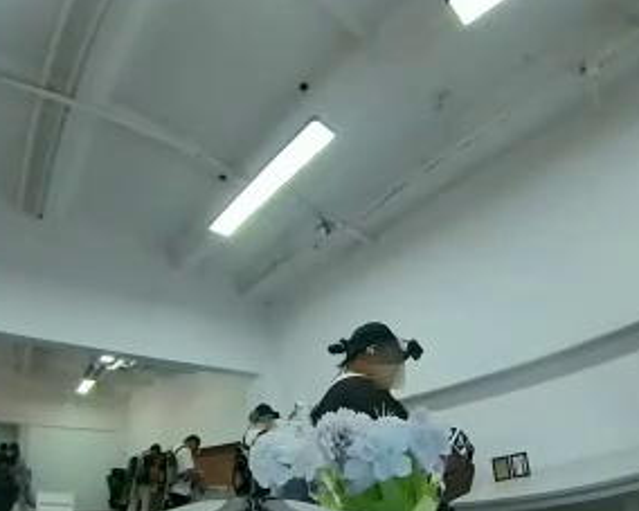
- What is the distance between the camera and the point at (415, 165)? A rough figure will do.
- ~3.0 meters
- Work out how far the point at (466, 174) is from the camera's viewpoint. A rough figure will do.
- ~2.9 meters
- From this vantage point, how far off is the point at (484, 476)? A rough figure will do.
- ~2.1 meters
